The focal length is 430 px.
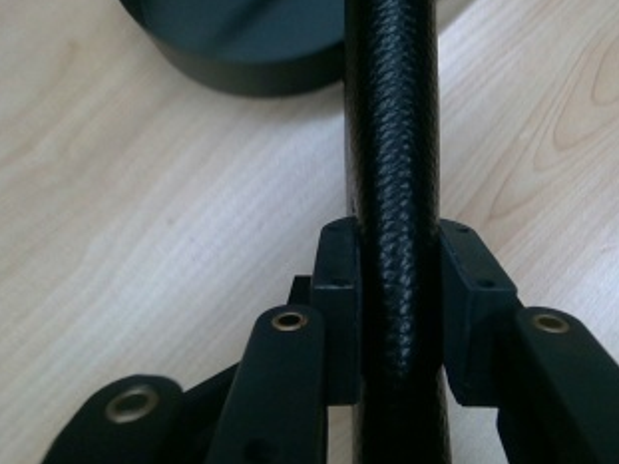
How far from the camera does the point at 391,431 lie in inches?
3.32

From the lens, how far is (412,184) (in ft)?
0.31

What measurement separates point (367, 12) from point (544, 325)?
82 mm

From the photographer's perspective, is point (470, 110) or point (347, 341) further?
point (470, 110)

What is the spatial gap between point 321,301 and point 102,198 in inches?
6.88

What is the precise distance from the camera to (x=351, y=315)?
78 mm

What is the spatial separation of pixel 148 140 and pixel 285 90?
0.07 meters

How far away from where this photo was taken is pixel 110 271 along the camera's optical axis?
20.9cm

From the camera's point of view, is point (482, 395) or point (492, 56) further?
point (492, 56)

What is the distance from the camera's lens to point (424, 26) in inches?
4.06

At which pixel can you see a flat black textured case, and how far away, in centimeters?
(389, 110), 9.7 centimeters

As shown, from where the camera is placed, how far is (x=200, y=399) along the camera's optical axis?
0.07m

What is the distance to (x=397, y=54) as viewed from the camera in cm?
9.9

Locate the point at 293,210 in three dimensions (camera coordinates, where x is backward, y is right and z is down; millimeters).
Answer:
(-202, -7, -10)

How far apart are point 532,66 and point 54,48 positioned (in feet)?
0.81

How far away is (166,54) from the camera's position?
216mm

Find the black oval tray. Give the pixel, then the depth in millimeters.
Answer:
(229, 40), 227 millimeters

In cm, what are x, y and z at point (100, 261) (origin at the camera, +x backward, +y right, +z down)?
(-21.1, -9.6, 1.4)

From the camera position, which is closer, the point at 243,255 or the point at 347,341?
the point at 347,341
